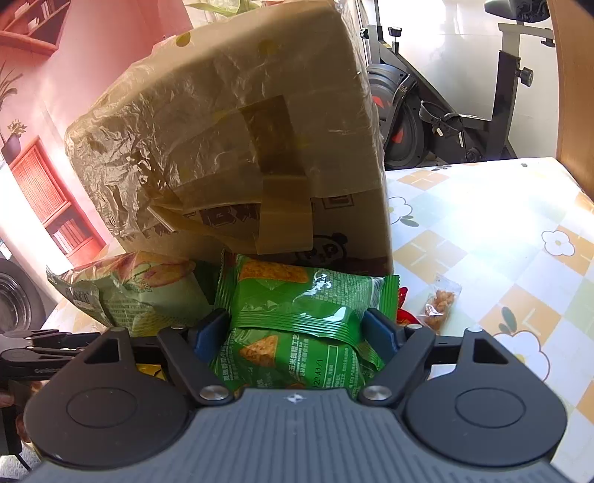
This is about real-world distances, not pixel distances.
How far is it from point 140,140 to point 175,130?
0.04 metres

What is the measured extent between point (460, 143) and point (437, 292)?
0.79m

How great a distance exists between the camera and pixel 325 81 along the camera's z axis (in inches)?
5.30

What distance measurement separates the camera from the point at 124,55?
625 millimetres

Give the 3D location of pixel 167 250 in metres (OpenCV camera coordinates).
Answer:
(-0.131, 0.006, 0.265)

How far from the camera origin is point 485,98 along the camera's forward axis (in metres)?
0.83

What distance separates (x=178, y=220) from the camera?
0.23m

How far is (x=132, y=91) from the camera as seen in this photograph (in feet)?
0.49

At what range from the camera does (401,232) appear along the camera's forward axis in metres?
0.28

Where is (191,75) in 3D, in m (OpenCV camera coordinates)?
(-0.064, -0.105, 0.140)

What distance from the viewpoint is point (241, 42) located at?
0.402 feet

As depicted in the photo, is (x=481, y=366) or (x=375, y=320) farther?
(x=375, y=320)

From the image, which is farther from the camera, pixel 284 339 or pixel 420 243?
pixel 420 243

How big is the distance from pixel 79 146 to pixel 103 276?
0.16 meters

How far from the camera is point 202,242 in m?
0.24

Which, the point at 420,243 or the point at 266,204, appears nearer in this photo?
the point at 266,204

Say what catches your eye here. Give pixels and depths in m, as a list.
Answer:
- dark green chip bag (308, 312): 0.115 m

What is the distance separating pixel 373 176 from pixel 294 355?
120 millimetres
